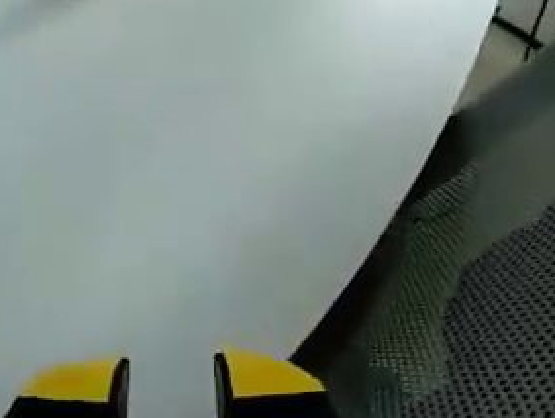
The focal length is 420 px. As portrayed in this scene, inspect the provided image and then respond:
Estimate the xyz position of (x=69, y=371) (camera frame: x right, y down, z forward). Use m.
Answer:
(-0.050, 0.043, 0.090)

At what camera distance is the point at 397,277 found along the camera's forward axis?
20.6cm

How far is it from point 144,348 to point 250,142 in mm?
127

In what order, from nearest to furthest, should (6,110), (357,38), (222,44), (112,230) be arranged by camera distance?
(112,230)
(6,110)
(222,44)
(357,38)

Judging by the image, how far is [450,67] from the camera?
314mm

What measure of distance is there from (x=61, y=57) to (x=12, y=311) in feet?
0.635

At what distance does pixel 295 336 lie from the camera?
17.7 centimetres

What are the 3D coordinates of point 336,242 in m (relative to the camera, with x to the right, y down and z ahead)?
(0.030, 0.017, 0.206)

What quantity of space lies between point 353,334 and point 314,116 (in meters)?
0.133

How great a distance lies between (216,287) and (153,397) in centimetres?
5.7

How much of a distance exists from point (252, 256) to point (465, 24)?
13.53 inches

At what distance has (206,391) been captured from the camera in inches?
6.16

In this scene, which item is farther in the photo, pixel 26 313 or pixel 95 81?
pixel 95 81

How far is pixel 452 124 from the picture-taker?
0.921 ft

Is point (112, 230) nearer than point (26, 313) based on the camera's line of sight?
No

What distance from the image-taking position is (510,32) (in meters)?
2.050

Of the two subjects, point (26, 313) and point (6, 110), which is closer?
point (26, 313)

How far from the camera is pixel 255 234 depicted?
0.662ft

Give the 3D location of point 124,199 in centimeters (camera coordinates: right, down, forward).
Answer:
(-7.7, -0.4, 20.0)

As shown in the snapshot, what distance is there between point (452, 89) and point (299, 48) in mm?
125

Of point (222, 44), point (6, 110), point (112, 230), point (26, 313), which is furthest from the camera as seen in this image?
point (222, 44)

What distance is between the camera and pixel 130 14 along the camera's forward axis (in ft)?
0.977

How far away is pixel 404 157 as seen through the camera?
246mm
